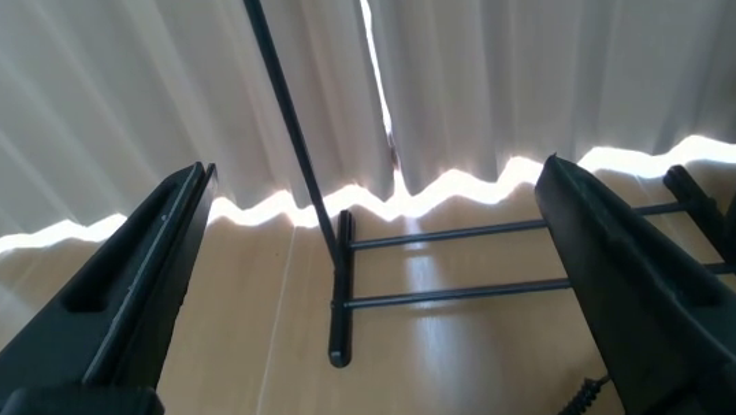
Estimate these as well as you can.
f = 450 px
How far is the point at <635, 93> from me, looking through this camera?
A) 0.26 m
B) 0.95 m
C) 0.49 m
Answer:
B
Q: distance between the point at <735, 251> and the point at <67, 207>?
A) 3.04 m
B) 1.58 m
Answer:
B
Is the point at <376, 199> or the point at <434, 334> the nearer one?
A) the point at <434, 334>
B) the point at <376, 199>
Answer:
A
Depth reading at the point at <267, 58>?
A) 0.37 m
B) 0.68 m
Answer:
B
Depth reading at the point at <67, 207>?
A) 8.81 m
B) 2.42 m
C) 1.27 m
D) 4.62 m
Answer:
C
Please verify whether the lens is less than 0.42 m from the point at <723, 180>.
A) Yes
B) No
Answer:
B
